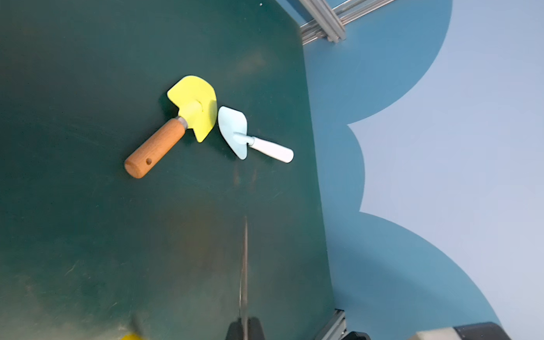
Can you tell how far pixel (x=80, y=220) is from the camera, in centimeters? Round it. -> Its depth is about 21 centimeters.
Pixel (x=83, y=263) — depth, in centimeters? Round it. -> It's 21 centimeters away.
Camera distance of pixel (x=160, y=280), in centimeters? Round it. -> The camera is 27 centimeters from pixel (x=160, y=280).
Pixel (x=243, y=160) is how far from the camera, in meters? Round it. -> Around 0.42 meters.
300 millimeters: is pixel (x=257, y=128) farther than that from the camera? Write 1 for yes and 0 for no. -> 1
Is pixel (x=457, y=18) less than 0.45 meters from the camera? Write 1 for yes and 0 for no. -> 0
